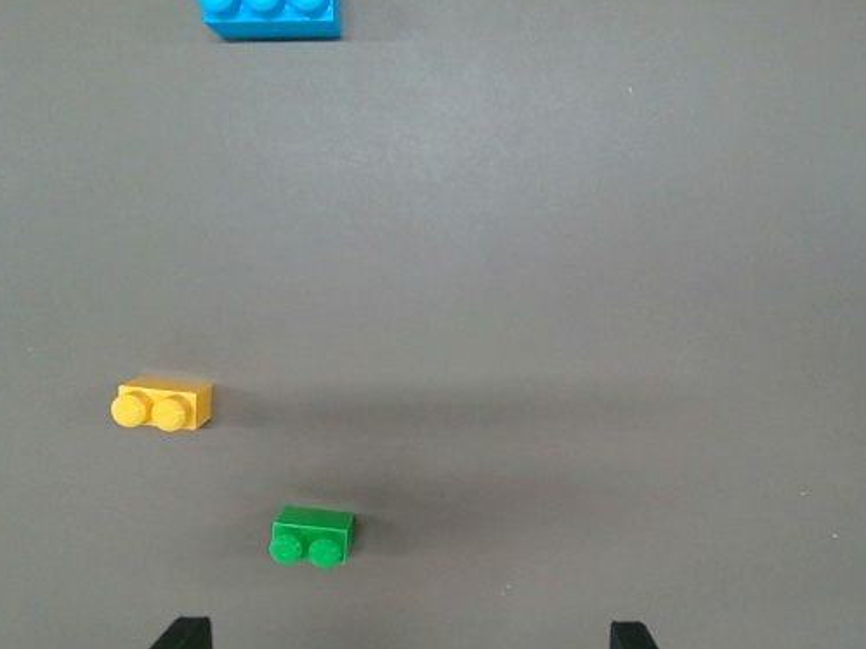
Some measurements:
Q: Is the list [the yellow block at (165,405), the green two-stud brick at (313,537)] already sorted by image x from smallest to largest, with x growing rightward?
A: yes
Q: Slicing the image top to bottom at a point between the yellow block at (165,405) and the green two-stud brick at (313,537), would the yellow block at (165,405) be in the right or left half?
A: left
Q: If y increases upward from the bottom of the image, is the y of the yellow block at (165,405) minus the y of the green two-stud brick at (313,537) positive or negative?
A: positive
